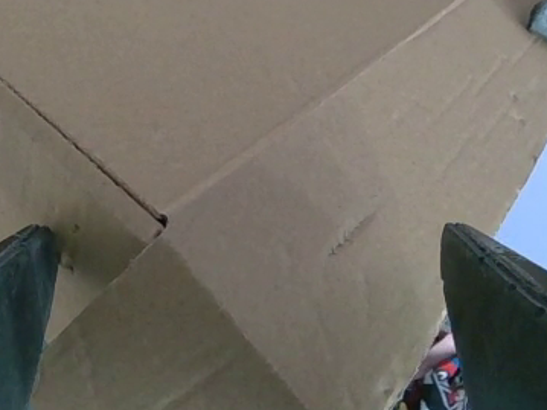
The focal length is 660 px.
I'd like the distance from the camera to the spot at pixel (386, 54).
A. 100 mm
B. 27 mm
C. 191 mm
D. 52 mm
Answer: C.
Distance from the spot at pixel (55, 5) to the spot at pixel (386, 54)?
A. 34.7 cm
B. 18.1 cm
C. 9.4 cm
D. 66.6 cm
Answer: C.
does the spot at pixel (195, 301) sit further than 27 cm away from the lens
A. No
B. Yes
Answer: A.
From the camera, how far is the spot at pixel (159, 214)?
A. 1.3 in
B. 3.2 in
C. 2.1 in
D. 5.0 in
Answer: D.
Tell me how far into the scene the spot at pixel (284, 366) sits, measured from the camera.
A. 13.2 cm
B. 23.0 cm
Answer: A.
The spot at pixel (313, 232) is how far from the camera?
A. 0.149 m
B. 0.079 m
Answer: A.
